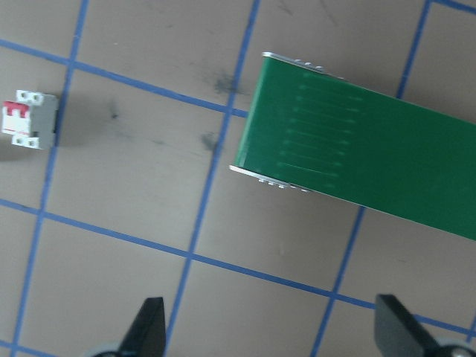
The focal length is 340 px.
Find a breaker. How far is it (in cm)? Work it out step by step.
Position in the image: (30, 120)
Edges: (24, 146), (31, 91)
Span in the image = sqrt((31 - 24)^2 + (146 - 91)^2) = 55 px
True span: about 7.8 cm
Distance = focal length * true span / span in the image = 340 * 7.8 / 55 = 48.2 cm
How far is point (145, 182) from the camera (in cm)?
53.6
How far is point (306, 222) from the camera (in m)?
0.543
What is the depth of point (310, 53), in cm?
51.2
